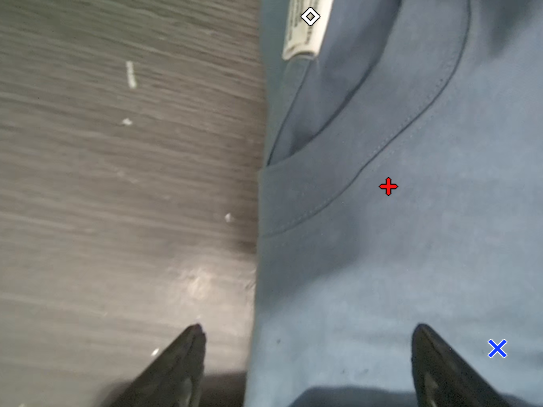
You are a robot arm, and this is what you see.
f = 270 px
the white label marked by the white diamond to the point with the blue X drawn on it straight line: 16 centimeters
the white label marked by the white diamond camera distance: 10 centimeters
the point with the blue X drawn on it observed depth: 11 centimeters
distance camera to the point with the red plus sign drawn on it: 10 centimeters
